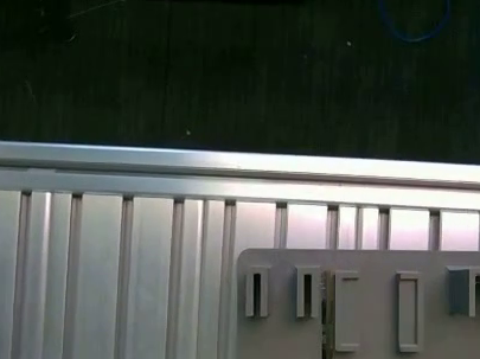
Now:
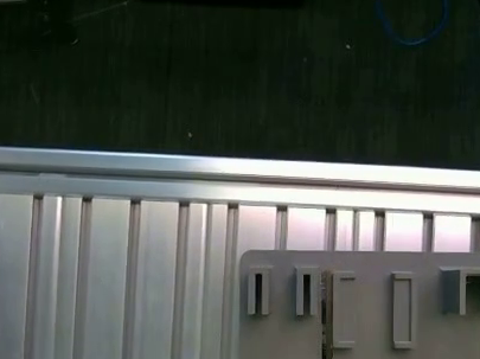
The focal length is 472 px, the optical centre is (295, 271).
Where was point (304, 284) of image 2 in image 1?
[304, 285]
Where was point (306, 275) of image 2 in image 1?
[307, 275]
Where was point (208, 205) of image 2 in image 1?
[203, 202]
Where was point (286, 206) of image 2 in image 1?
[286, 203]
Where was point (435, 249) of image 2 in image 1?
[442, 247]
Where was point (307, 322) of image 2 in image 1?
[308, 325]
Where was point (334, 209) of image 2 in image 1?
[337, 205]
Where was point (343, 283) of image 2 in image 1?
[345, 283]
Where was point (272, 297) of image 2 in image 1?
[271, 298]
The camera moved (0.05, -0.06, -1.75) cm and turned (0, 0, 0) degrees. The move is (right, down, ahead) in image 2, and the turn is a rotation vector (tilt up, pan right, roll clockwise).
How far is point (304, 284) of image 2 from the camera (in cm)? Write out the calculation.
In image 1: (304, 285)
Lens distortion: small
Corrected for the turn = (304, 285) rotated by (0, 0, 0) degrees = (304, 285)
Shift in y = 285 - 284 = 1 px, too small to triangulate
Estimated depth ~ 35.8 cm
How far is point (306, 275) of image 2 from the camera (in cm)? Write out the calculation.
In image 1: (307, 275)
Lens distortion: small
Corrected for the turn = (307, 275) rotated by (0, 0, 0) degrees = (307, 275)
Shift in x = 307 - 306 = 1 px, too small to triangulate
Estimated depth ~ 36.0 cm
